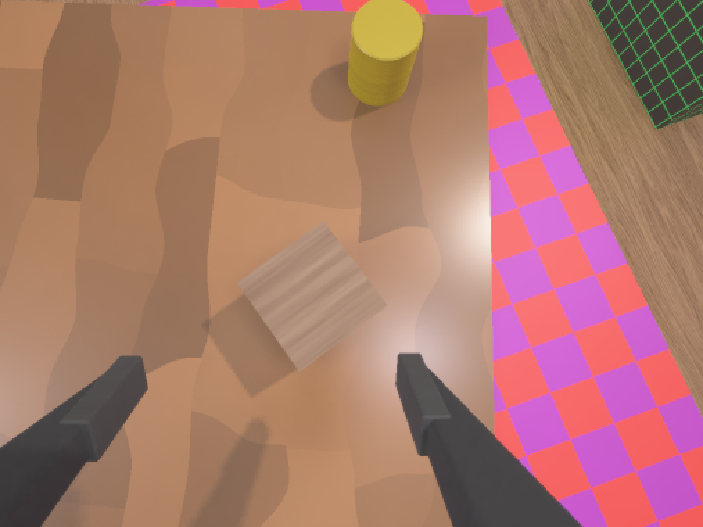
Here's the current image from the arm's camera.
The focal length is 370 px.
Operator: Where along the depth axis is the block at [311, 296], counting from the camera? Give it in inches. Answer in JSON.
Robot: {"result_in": 6.4}
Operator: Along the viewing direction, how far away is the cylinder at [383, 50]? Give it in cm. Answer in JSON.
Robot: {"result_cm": 19.6}
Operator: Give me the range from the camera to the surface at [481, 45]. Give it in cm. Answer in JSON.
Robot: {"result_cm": 24.6}
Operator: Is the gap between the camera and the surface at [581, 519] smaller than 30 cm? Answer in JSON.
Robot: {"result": true}
